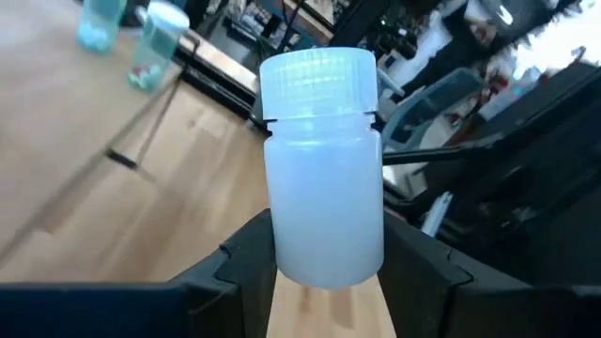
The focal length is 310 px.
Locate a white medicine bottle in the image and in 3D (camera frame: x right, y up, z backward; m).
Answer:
[324, 178], at (0.006, -0.002, -0.083)

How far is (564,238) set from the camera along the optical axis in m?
0.623

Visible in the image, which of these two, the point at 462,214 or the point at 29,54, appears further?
the point at 462,214

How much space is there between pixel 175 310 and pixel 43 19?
279mm

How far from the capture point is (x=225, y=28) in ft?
7.935

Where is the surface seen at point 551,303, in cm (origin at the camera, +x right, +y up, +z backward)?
(3.4, -1.8, -4.1)

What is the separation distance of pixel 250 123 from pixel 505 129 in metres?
0.477

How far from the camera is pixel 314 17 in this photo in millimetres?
1531

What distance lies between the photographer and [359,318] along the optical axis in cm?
42.2

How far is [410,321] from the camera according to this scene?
0.080 m

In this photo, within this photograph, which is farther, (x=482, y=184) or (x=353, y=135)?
(x=482, y=184)

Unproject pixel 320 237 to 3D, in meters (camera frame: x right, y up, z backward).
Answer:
(0.005, -0.018, -0.086)

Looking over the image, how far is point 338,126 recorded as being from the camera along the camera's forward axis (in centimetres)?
8.2

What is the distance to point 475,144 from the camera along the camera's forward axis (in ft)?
1.873

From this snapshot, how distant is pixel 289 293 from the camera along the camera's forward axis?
38.0 centimetres

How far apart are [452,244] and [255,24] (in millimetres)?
2367

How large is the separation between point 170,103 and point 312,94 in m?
0.450

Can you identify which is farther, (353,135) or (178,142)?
(178,142)
